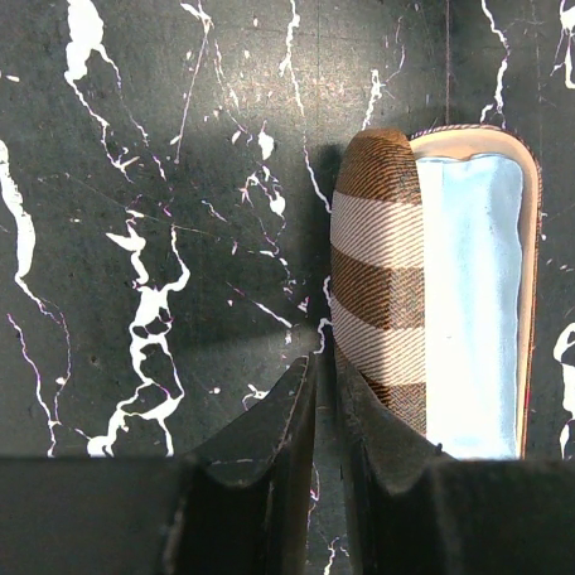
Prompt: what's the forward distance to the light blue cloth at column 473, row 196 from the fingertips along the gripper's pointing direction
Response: It's 70 millimeters.

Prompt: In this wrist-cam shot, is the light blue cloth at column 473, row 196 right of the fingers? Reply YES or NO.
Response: YES

